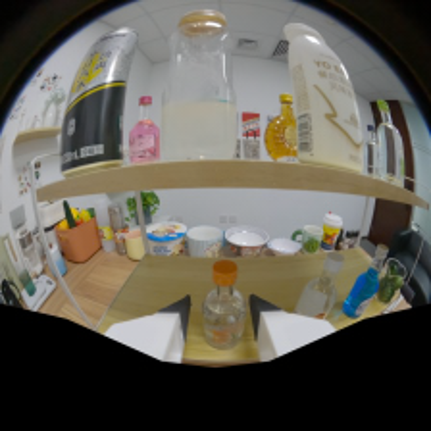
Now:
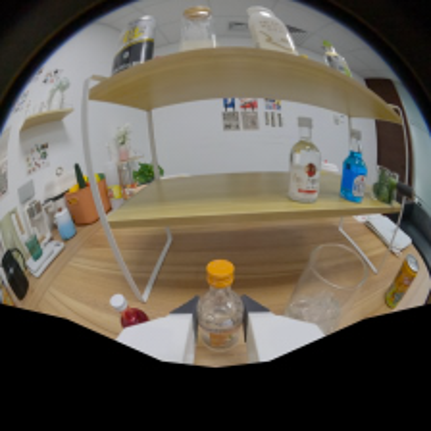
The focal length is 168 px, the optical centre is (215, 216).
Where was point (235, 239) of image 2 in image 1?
hidden
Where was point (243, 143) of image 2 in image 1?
hidden
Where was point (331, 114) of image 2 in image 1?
hidden
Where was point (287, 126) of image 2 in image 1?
hidden
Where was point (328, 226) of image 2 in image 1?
hidden
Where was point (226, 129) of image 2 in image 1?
hidden
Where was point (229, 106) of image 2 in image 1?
hidden
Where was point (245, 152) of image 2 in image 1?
hidden
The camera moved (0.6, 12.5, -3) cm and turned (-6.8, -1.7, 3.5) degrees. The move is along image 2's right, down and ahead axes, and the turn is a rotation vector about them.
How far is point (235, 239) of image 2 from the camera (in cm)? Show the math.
Match in image 1: hidden, so can't triangulate
Estimated depth: about 40.1 cm
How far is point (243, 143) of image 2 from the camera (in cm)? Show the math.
Match in image 1: hidden, so can't triangulate
Estimated depth: about 179.9 cm
